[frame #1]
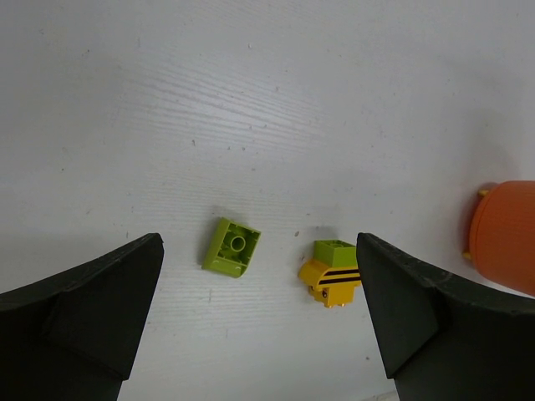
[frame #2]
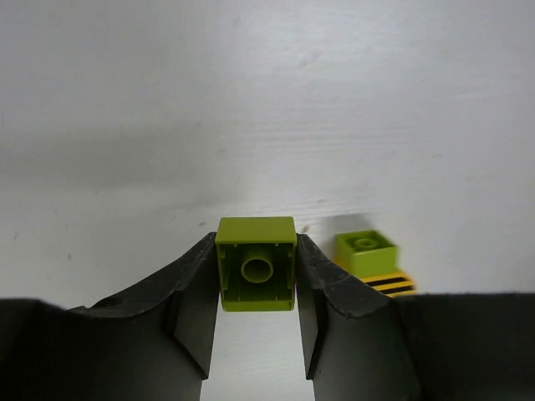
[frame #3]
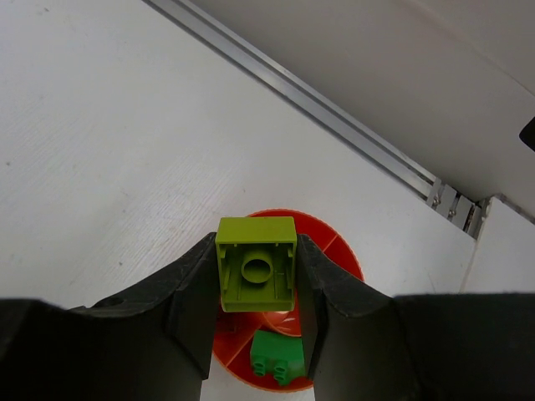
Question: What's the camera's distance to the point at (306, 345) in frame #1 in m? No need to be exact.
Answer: About 0.35 m

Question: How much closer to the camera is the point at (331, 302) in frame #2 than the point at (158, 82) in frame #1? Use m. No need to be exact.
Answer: 0.17 m

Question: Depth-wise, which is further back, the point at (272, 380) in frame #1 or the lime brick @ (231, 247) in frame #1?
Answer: The point at (272, 380) in frame #1

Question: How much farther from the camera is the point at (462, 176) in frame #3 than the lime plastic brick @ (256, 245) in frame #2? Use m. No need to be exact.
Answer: 0.36 m

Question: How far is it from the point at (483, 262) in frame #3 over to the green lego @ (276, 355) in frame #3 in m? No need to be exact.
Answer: About 0.36 m

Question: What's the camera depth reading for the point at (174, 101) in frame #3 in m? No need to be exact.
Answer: About 0.40 m

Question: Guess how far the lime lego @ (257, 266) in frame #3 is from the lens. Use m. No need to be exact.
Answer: About 0.14 m

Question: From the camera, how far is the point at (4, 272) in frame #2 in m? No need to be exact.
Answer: About 0.20 m

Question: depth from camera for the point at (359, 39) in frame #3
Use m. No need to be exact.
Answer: About 0.41 m

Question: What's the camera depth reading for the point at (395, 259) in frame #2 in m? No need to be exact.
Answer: About 0.21 m

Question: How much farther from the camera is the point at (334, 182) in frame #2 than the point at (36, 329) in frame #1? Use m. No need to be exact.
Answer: 0.15 m

